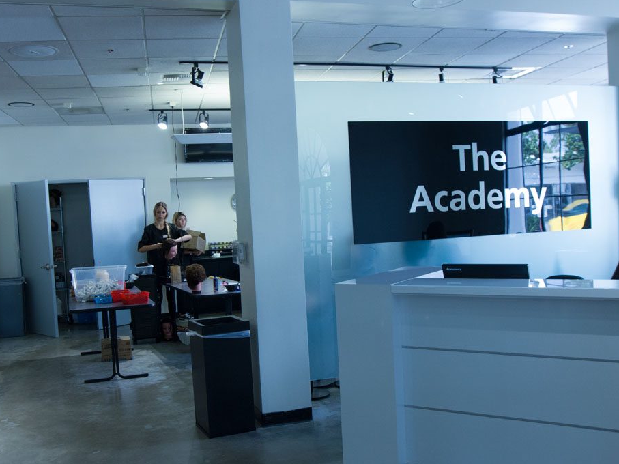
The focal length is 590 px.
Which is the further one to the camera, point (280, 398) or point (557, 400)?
point (280, 398)

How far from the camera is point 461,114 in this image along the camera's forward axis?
552 cm

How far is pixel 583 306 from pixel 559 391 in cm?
42

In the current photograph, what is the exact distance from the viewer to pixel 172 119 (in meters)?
9.23

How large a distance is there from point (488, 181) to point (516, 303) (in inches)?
113

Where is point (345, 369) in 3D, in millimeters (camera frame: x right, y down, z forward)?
(196, 753, 3224)

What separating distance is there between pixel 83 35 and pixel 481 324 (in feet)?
13.5

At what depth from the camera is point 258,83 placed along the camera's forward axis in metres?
4.30

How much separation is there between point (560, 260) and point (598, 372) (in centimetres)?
337

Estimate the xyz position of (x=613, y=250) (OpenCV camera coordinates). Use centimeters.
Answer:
(303, 19, 610)

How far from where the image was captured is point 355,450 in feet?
10.5

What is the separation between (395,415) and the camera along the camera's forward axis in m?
3.08

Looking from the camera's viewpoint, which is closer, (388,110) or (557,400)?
(557,400)

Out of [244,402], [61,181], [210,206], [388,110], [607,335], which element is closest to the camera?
[607,335]

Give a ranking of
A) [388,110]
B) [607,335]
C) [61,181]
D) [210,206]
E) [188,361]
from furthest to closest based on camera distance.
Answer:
1. [210,206]
2. [61,181]
3. [188,361]
4. [388,110]
5. [607,335]

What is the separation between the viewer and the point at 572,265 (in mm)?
5945

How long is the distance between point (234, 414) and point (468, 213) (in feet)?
9.23

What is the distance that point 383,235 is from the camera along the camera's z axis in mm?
5171

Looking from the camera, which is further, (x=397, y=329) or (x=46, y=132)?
(x=46, y=132)

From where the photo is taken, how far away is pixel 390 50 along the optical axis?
647 cm

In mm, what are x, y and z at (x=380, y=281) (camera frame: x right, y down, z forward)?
(382, 269, 3220)

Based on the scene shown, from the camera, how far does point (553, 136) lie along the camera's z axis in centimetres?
585

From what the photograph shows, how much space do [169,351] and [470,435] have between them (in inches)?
189
